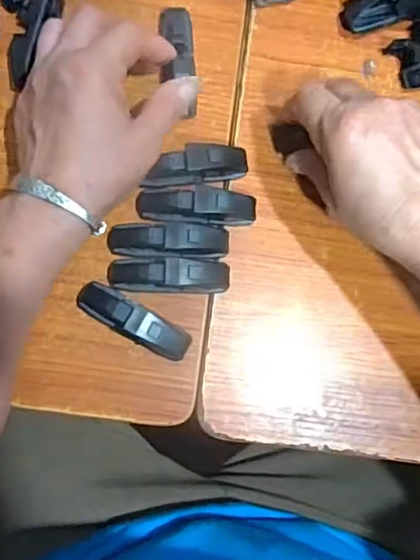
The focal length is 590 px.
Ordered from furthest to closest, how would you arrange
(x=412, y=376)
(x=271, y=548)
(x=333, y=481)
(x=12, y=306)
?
(x=333, y=481) > (x=412, y=376) > (x=271, y=548) > (x=12, y=306)

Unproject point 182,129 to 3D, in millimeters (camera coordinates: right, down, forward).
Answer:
(-19, -101, 400)

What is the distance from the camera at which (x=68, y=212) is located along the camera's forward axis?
0.319m

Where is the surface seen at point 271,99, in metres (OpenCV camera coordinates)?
(0.042, -0.124, 0.411)

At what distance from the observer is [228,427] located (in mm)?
377

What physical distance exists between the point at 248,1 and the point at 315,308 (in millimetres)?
219

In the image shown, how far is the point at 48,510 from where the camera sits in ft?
1.331

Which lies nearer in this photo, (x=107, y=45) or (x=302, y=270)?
(x=107, y=45)

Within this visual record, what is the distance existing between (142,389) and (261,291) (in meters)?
0.102

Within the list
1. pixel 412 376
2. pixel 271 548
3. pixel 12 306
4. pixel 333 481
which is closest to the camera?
pixel 12 306

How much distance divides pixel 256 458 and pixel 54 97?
0.345m

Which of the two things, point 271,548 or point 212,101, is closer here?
point 271,548

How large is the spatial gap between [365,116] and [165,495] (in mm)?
307

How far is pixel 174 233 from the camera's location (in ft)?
1.205

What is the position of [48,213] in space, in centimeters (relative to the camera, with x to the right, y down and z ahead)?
(-8.7, -3.5, 31.6)

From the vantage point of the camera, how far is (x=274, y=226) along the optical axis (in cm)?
40.0

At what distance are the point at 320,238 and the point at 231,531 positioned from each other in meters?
0.212

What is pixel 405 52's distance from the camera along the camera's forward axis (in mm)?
418

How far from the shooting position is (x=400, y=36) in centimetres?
43.2

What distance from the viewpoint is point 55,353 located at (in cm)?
37.2

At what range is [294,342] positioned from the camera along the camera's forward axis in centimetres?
39.4

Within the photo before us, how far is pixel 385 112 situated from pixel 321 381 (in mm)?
174
